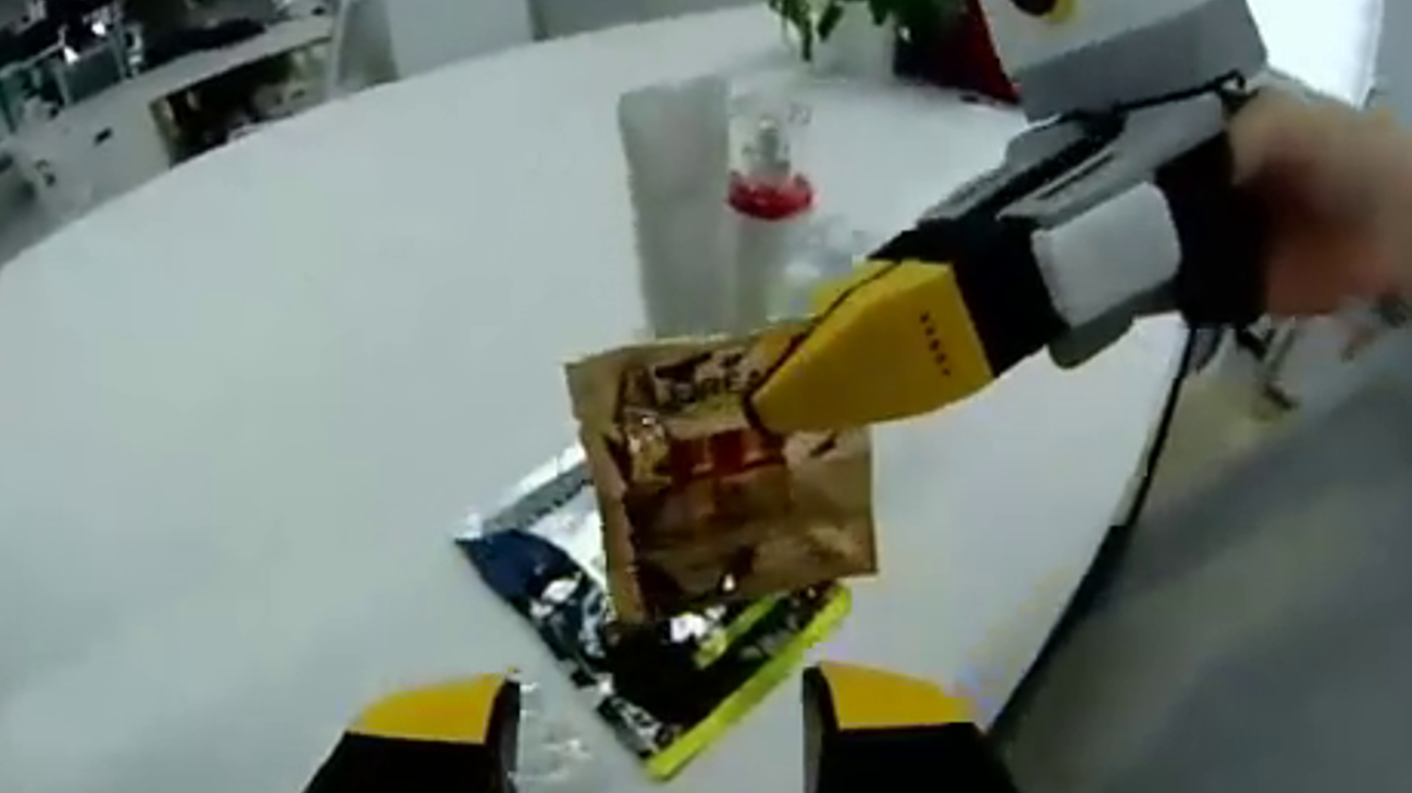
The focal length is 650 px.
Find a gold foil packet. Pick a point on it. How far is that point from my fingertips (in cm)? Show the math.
Where the fingertips would meet: pixel (606, 628), depth ≈ 12.4 cm
Gold foil packet: pixel (718, 508), depth ≈ 13.4 cm
Forward = object depth - fingertip depth = 13.4 - 12.4 = 1.0 cm
Right of the fingertips ≈ 2.3 cm
Down from the fingertips ≈ -2.3 cm
Straight-line distance = √(forward² + right² + down²) = √(1.0² + 2.3² + (-2.3)²) = 3.4 cm
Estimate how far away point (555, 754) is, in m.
0.223
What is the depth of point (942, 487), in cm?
30.9
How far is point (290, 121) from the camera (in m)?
0.941
